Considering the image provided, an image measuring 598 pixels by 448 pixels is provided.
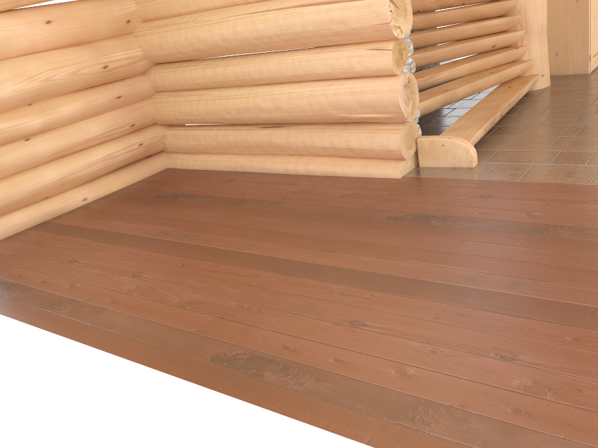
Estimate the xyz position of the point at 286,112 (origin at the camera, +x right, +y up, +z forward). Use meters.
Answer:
(-0.12, 1.08, 5.86)

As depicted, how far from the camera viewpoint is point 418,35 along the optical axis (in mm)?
7291

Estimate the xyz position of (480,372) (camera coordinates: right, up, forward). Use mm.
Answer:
(807, -664, 2720)

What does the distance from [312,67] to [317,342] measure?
3.11 metres

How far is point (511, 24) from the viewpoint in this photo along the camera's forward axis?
293 inches

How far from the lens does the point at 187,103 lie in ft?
21.8

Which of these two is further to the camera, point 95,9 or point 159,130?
point 159,130

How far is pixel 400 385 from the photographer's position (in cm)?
273

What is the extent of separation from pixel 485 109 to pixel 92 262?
13.7 ft

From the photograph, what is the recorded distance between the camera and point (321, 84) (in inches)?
219

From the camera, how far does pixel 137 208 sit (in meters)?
5.88

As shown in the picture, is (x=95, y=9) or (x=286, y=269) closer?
(x=286, y=269)

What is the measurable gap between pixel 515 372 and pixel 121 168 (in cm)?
523

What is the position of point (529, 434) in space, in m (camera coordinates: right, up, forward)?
(0.88, -0.80, 2.33)

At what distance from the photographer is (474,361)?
2805 mm

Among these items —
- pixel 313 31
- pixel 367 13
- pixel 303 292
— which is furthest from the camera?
pixel 313 31

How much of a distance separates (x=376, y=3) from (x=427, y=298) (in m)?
2.64

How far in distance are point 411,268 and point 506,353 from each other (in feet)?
3.40

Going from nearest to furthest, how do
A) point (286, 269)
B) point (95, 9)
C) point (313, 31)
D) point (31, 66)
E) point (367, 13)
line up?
point (286, 269)
point (367, 13)
point (313, 31)
point (31, 66)
point (95, 9)

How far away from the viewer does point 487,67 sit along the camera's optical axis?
7257 millimetres

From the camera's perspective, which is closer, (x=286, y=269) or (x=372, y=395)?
(x=372, y=395)

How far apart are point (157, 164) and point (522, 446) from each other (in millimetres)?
5620

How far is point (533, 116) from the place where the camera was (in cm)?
654
